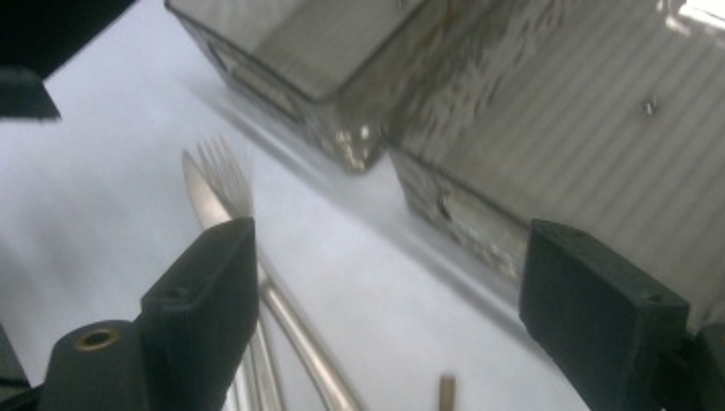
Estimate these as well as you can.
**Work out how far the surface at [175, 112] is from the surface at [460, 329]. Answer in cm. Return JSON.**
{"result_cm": 26.4}

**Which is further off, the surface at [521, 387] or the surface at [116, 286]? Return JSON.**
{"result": "surface at [116, 286]"}

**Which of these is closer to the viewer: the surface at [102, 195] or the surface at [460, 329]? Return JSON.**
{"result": "surface at [460, 329]"}

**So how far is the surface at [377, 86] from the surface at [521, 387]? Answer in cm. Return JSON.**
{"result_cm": 16.6}

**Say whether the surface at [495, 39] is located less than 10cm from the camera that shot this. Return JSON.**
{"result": false}

